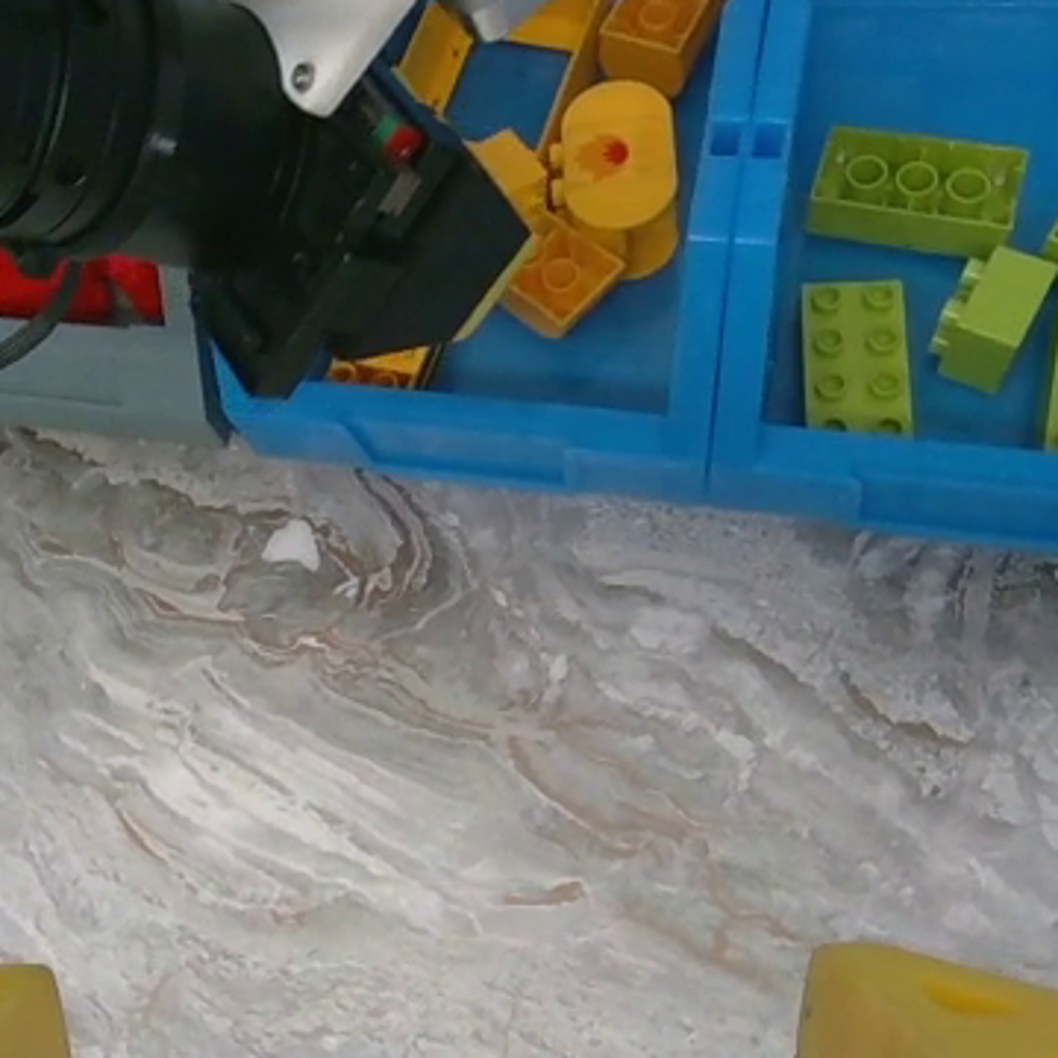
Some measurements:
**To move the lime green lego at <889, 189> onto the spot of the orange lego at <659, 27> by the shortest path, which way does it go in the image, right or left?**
left

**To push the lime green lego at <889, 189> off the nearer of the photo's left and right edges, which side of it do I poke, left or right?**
left

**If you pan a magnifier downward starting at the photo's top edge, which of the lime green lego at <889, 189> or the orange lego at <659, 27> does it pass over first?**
the orange lego

